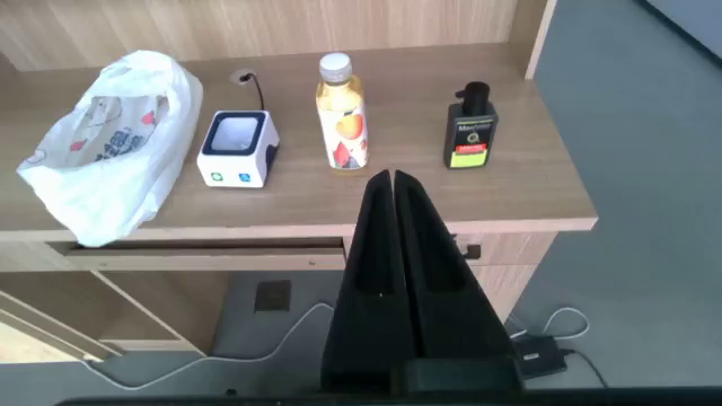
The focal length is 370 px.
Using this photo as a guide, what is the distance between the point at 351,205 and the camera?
536mm

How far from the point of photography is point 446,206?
0.53 m

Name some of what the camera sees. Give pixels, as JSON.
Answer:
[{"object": "drink bottle", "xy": [342, 111]}]

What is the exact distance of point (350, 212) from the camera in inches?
20.76
